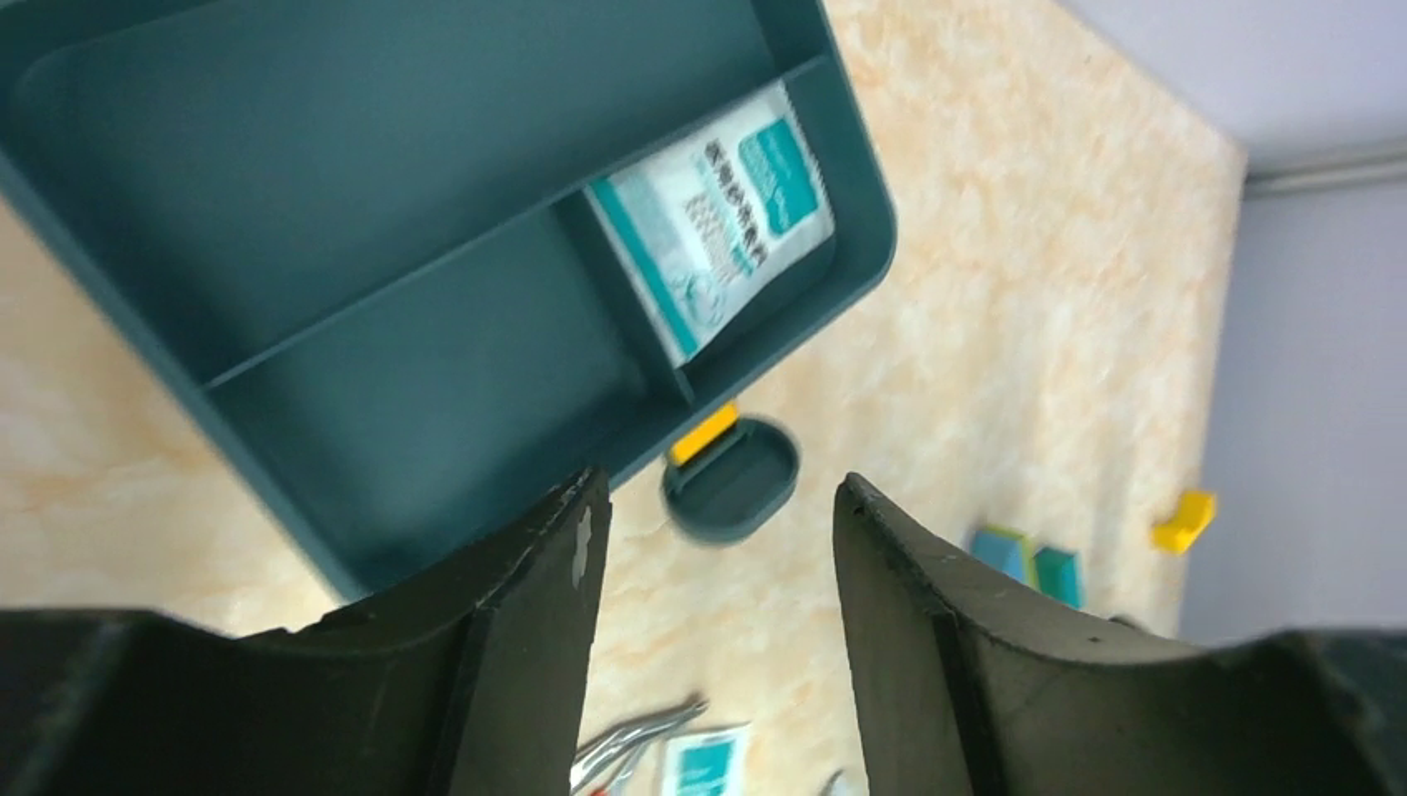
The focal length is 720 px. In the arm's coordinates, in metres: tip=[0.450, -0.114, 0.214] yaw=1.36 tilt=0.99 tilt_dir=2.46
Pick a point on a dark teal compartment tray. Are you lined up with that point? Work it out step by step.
Dark teal compartment tray: pixel (301, 166)
Spot straight below the gripper: (550, 451)
Gap right in the image ~ -0.067 m
Gap up in the image ~ 0.076 m
Image right, in the arm's axes = (cos(yaw), sin(yaw)) = (cos(1.36), sin(1.36)) = (0.209, 0.978)
Image up, in the arm's axes = (-sin(yaw), cos(yaw)) = (-0.978, 0.209)
Move = gap right * image right + gap up * image up = -0.067 * (0.209, 0.978) + 0.076 * (-0.978, 0.209) = (-0.088, -0.050) m
Goal = tip + move = (0.450, -0.114) + (-0.088, -0.050) = (0.362, -0.164) m
Distance to move = sqrt((-0.088)**2 + (-0.050)**2) = 0.101 m
Lined up (within 0.02 m)? 0.101 >= 0.02, so no
